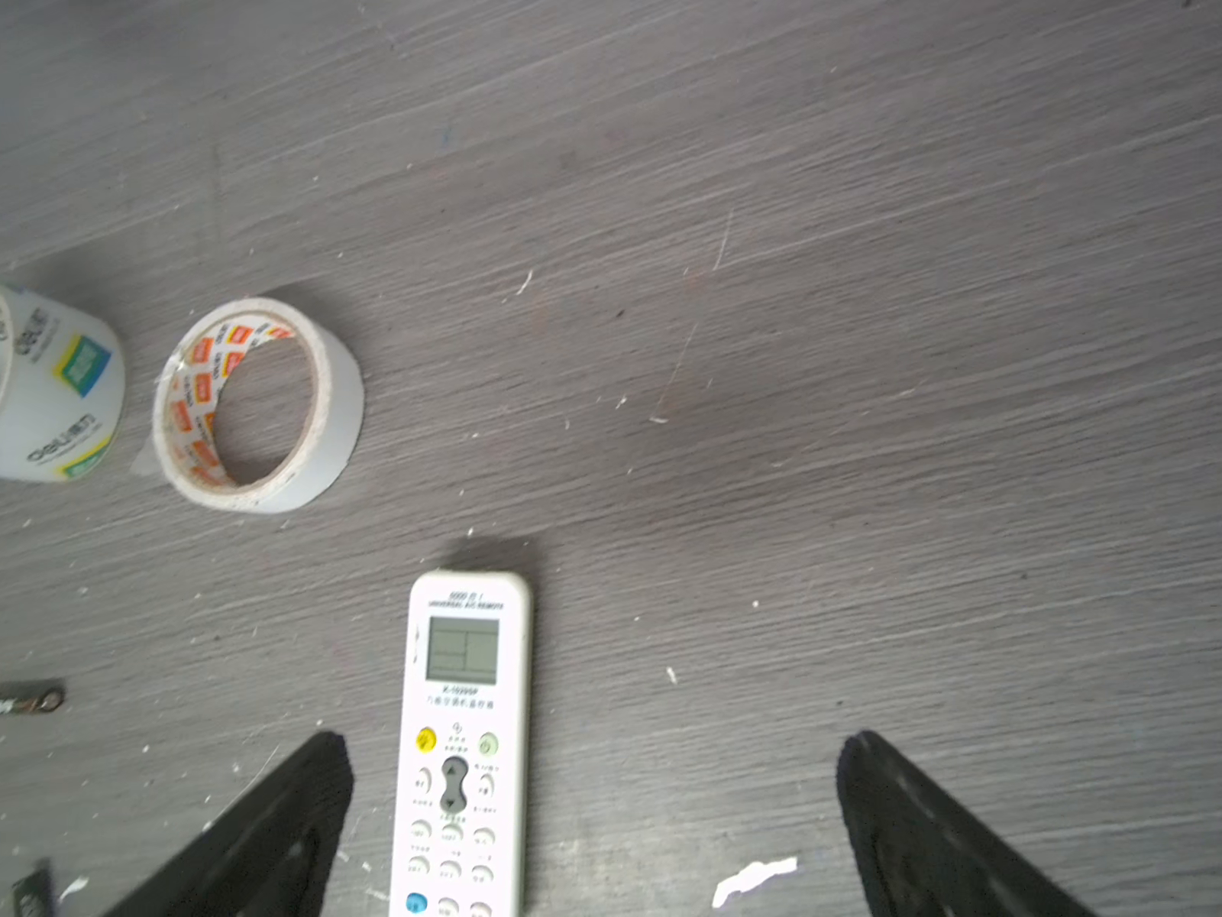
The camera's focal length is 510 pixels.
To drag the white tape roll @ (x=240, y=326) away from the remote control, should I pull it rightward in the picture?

no

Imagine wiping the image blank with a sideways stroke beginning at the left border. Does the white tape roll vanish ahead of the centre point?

yes

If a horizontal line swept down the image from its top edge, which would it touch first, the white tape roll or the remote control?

the white tape roll

